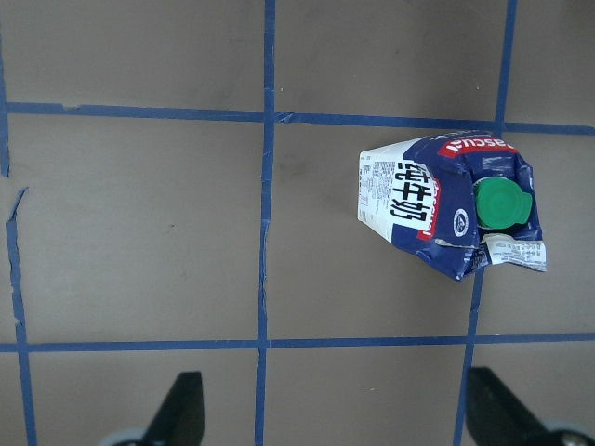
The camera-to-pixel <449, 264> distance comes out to 10.6 in.
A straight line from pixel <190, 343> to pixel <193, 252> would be 4.0 in long.
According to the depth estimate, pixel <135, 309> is 17.6 in from the camera.
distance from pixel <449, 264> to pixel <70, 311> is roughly 14.7 in
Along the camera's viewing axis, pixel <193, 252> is 17.3 in out.
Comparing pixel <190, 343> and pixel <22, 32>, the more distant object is pixel <190, 343>.
